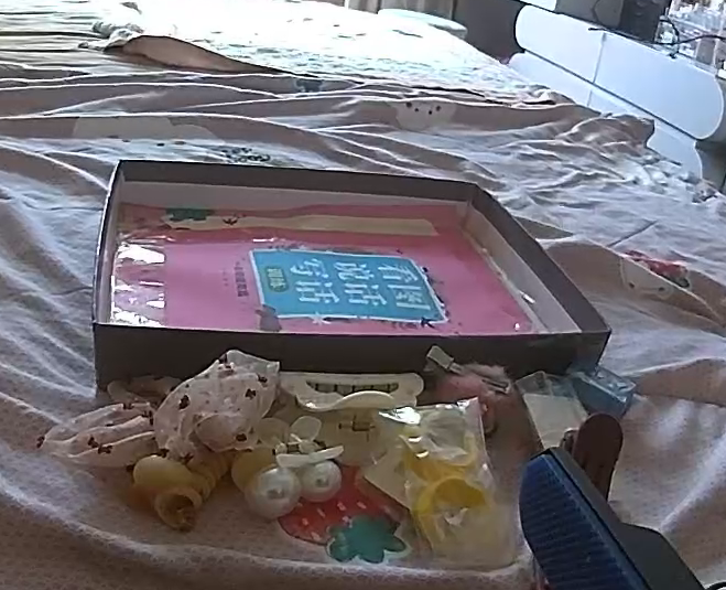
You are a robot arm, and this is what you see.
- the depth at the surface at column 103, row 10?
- 1338 mm or so.
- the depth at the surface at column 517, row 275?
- 506 mm or so.
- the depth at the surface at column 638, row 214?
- 689 mm or so.
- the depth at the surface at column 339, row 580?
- 237 mm or so.
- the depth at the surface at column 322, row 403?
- 313 mm or so.
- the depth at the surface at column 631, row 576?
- 81 mm or so.
